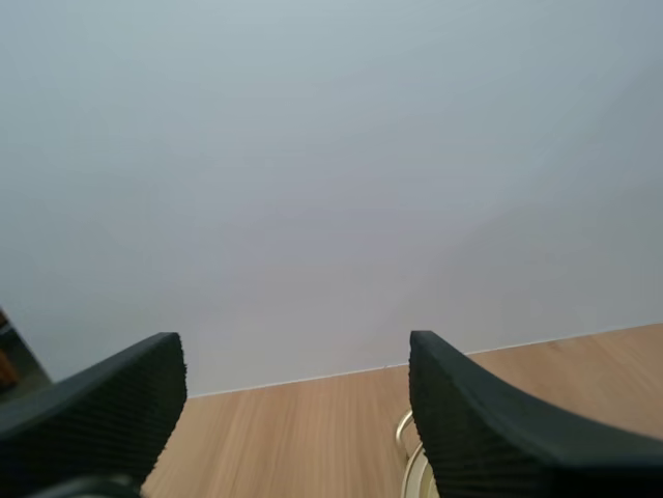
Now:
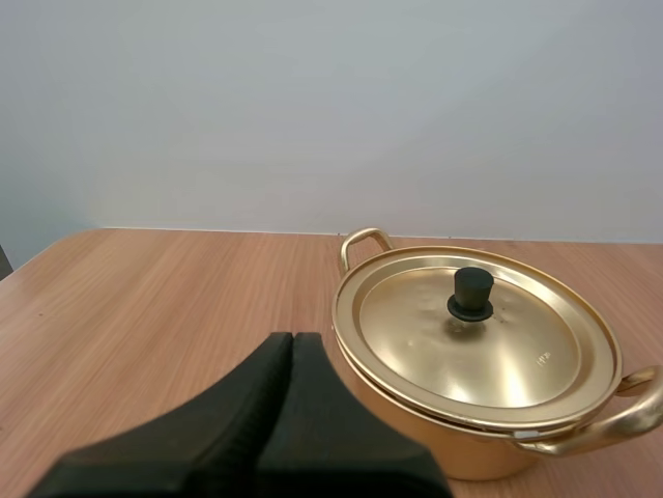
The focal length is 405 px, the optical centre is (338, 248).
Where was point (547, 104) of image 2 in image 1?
[553, 221]
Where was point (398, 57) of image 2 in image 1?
[405, 216]
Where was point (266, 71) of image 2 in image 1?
[291, 251]
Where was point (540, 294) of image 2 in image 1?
hidden
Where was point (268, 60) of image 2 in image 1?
[291, 243]
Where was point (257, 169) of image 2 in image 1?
[299, 329]
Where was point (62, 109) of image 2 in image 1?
[125, 315]
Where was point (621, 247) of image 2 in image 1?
out of view
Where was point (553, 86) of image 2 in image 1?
[555, 206]
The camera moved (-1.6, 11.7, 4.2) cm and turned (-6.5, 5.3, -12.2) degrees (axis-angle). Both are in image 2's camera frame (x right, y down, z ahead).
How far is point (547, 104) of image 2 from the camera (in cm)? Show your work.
Match in image 1: (553, 221)
Lens distortion: small
With the camera's turn undone = (553, 221) rotated by (6.5, -5.3, 12.2) degrees = (514, 218)
Parallax in y = 218 - 104 = 114 px
Pixels from centre = 218 - 248 = -30 px
Depth = (focal length * move down - pixels from centre * move ahead) / parallax = (405 * 11.7 - (-30) * 4.2) / 114 = (4738.5 - (-126)) / 114 = 4864.5 / 114 = 42.7 cm
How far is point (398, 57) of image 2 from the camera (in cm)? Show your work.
Match in image 1: (405, 216)
Lens distortion: small
With the camera's turn undone = (405, 216) rotated by (6.5, -5.3, 12.2) degrees = (378, 181)
Parallax in y = 181 - 57 = 124 px
Pixels from centre = 181 - 248 = -67 px
Depth = (focal length * move down - pixels from centre * move ahead) / parallax = (405 * 11.7 - (-67) * 4.2) / 124 = (4738.5 - (-281.4)) / 124 = 5019.9 / 124 = 40.5 cm
